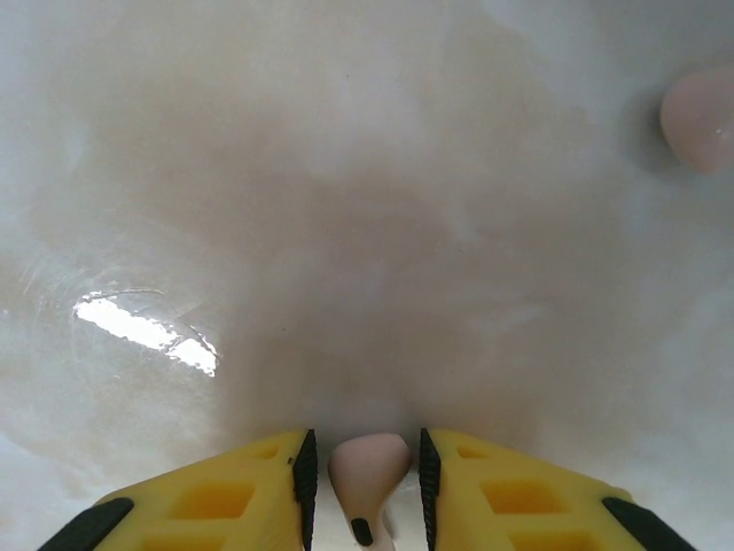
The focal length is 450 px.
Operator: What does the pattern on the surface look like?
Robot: Cloudy, marble-like beige and grey patches
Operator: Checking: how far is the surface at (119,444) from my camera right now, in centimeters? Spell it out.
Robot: Nine centimetres.
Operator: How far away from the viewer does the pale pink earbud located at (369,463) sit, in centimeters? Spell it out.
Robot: Nine centimetres.
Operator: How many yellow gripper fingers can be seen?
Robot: Two
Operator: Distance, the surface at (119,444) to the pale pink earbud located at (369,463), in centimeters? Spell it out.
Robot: Five centimetres.
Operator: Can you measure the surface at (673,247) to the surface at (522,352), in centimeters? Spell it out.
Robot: Four centimetres.
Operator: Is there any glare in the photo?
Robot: Yes, a bright white reflection shines off the glossy surface on the left side.
